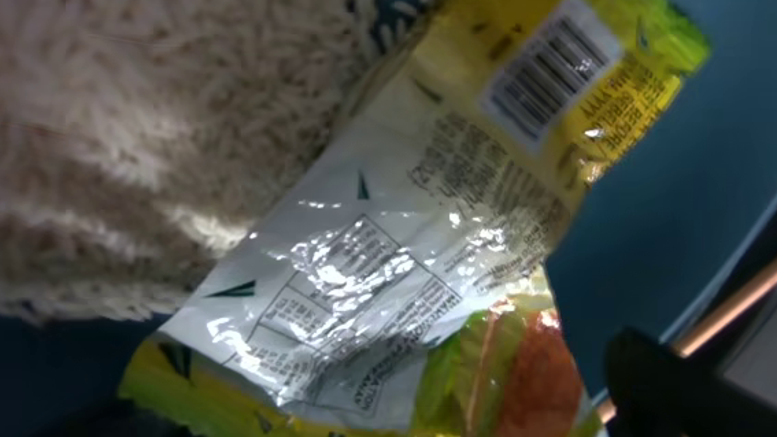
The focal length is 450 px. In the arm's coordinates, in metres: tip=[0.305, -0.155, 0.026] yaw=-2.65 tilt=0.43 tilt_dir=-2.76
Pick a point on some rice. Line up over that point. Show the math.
Rice: at (195, 139)
Going straight down, the gripper lands at: (415, 351)
Error right in the picture ≈ -0.034 m
Error up in the picture ≈ 0.044 m
Picture right, in the arm's axes = (cos(yaw), sin(yaw)) = (cos(-2.65), sin(-2.65)) = (-0.882, -0.472)
Picture up, in the arm's axes = (-sin(yaw), cos(yaw)) = (0.472, -0.882)
Move = error right × picture right + error up × picture up = -0.034 × (-0.882, -0.472) + 0.044 × (0.472, -0.882) = (0.051, -0.023) m
Goal = tip + move = (0.305, -0.155) + (0.051, -0.023) = (0.356, -0.178) m
Distance to move = √(0.051² + (-0.023)²) = 0.056 m
Lined up to begin with (within 0.02 m)? 0.056 ≥ 0.02, so no
